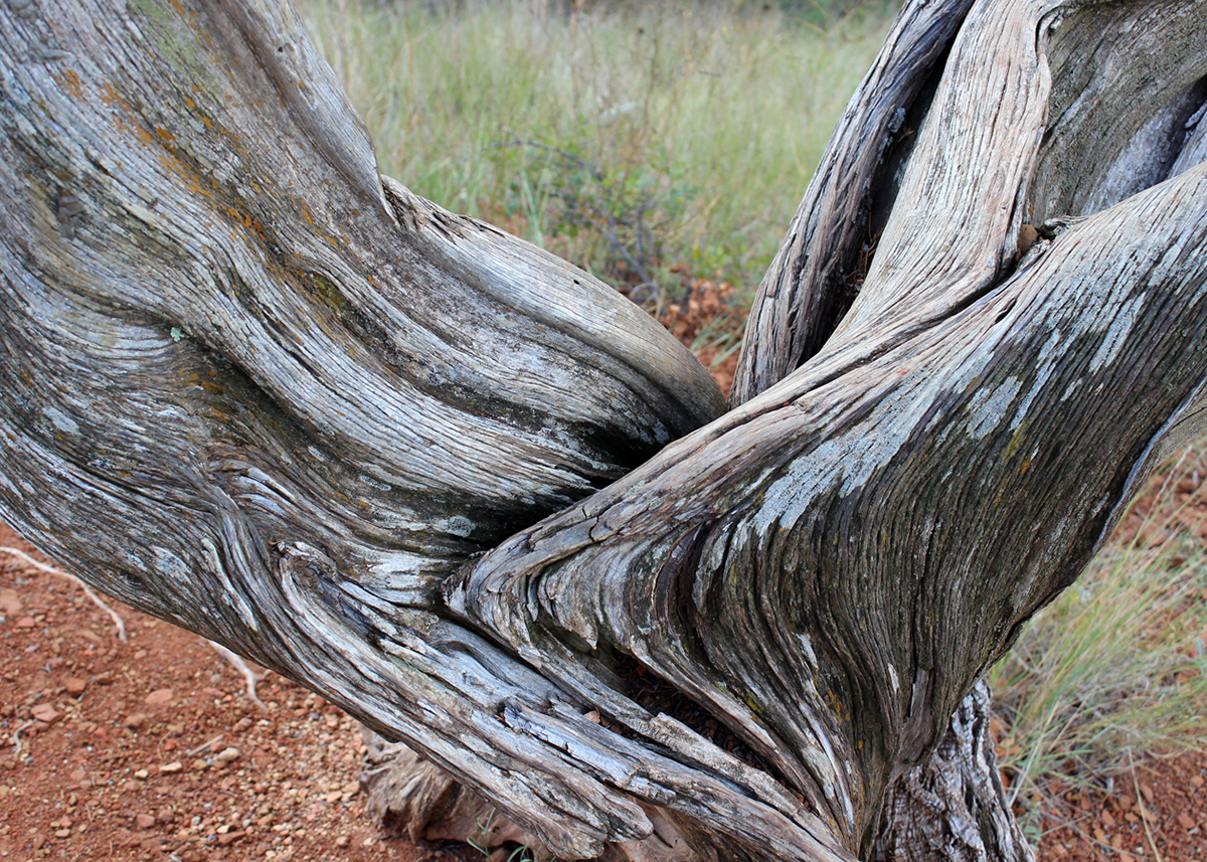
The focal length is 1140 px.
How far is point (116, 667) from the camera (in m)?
1.16
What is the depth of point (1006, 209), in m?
0.79
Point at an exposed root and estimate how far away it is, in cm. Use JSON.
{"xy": [242, 670], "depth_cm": 118.6}
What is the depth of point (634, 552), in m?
0.77
